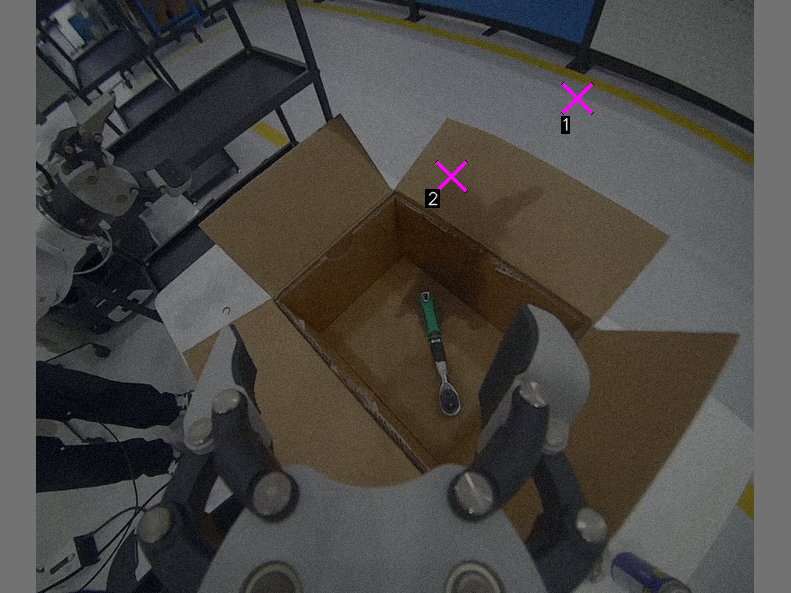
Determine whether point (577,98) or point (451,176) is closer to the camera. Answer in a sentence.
Between point (577,98) and point (451,176), the one closer to the camera is point (451,176).
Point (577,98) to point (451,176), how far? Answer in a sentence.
The segment joining point (577,98) and point (451,176) has a length of 75.2 inches.
